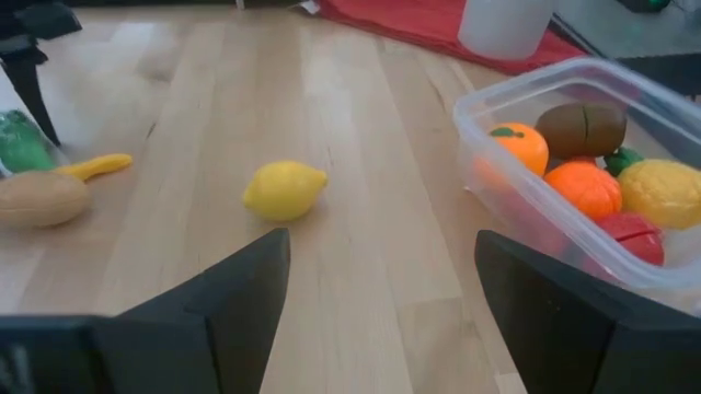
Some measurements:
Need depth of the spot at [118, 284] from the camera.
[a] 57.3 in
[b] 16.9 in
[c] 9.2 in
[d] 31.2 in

c

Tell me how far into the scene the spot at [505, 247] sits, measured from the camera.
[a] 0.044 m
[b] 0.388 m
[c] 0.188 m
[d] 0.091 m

d

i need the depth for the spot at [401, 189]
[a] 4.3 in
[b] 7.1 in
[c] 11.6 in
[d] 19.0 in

c

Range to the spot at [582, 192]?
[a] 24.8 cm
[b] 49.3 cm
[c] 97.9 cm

a

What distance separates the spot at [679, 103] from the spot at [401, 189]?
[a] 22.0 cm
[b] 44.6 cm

a

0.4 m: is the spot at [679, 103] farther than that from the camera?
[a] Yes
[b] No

b

